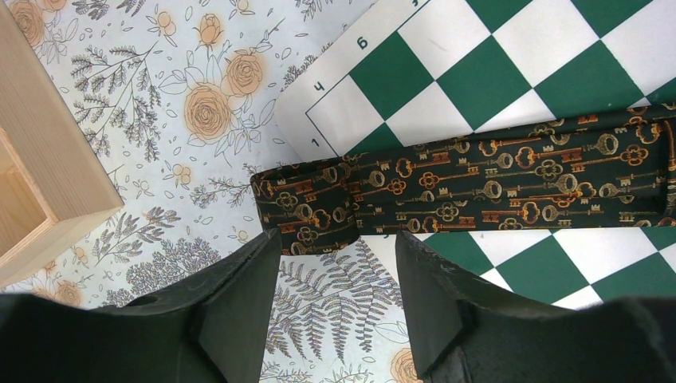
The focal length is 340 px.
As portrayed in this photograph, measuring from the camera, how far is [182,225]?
271mm

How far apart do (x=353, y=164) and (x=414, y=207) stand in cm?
4.6

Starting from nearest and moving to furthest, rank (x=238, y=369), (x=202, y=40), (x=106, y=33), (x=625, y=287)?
(x=238, y=369) → (x=625, y=287) → (x=202, y=40) → (x=106, y=33)

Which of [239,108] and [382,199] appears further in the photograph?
[239,108]

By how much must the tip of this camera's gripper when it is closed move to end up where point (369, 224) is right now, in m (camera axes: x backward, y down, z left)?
(-0.072, 0.000, -0.021)

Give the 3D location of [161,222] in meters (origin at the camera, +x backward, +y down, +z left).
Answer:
(-0.277, 0.022, 0.145)

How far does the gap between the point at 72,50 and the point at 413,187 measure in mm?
287

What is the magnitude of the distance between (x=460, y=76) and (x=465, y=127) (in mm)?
29

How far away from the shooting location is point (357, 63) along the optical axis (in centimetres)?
20.9

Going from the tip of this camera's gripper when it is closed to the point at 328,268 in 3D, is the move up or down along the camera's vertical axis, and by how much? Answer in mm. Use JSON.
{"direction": "down", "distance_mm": 33}

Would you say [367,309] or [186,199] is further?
[186,199]

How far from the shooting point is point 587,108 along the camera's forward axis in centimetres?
18.0

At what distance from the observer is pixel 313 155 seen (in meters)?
0.228

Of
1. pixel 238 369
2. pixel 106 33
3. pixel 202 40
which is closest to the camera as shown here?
pixel 238 369

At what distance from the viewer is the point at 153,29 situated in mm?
246

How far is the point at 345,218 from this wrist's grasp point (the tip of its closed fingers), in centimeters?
5.4

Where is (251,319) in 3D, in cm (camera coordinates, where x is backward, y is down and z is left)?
(-10.3, 3.8, 2.7)

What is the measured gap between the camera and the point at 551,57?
0.180 meters

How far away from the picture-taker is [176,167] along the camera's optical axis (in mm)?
262

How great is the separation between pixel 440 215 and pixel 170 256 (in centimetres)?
21.7

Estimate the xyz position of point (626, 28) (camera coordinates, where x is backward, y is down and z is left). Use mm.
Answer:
(-169, -83, -143)

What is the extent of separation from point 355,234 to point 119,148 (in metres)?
0.207

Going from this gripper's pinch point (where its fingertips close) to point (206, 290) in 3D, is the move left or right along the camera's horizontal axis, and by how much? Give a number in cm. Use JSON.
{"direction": "left", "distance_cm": 2.9}

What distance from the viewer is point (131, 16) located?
0.249 m

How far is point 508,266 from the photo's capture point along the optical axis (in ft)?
0.675

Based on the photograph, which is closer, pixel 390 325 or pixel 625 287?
pixel 625 287

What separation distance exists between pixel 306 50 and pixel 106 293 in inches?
11.04
